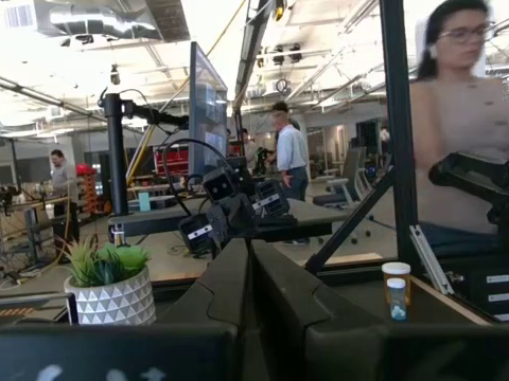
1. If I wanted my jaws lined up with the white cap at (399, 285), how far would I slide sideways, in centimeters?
right by 23.8
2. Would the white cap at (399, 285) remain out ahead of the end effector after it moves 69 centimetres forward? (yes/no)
No
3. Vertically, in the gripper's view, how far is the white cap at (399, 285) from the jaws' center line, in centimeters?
down by 22.1
